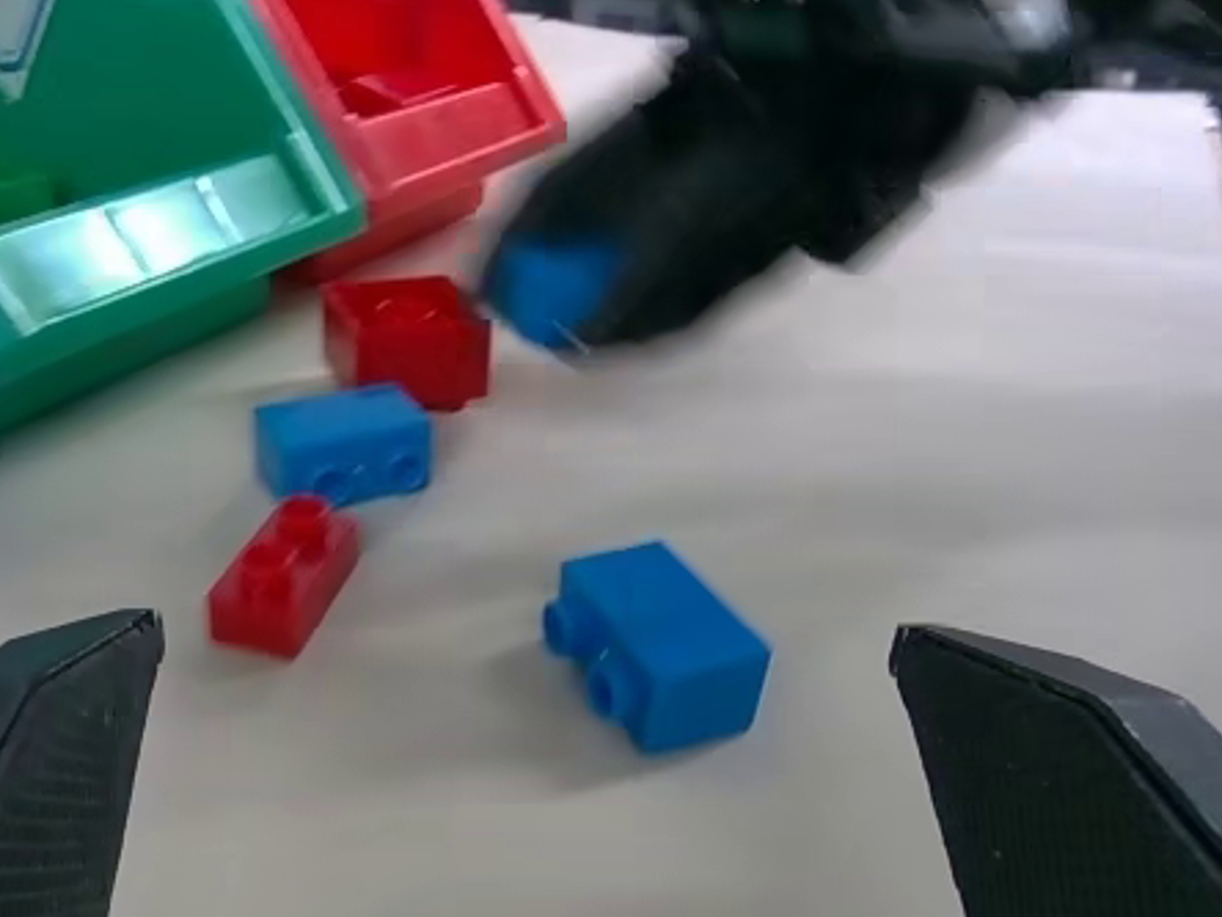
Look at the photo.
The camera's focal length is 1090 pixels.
From this photo, how wide is the blue block @ x=672, y=667? Tell me briefly.
The blue block @ x=672, y=667: about 1.1in.
How much jaw opening does the red block @ x=276, y=590 require? Tell me briefly.
Something like 0.7in.
what's the real distance the red block @ x=276, y=590 to the blue block @ x=672, y=667
Tell me briefly.
~2.6in
Tell me how far into the scene the blue block @ x=672, y=667 sits, measured from the camera. Tell me briefly.
About 6.3in.
Longest visible extent of the blue block @ x=672, y=667? Tell me briefly.
1.5in or so.
